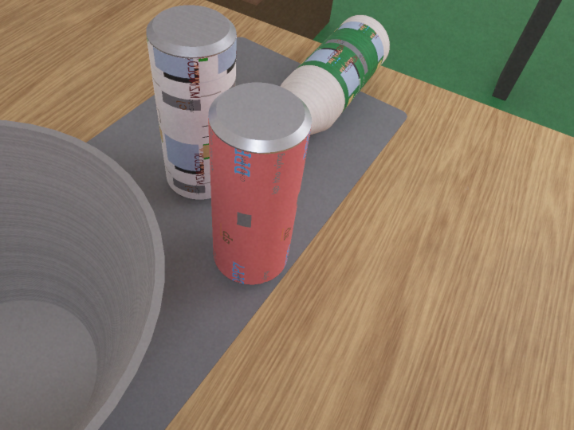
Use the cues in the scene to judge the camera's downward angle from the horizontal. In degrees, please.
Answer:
51°
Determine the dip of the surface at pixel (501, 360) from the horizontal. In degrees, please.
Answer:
0°
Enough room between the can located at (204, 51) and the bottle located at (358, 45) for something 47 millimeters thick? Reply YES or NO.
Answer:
NO
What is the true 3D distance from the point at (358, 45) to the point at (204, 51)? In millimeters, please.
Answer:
204 millimeters
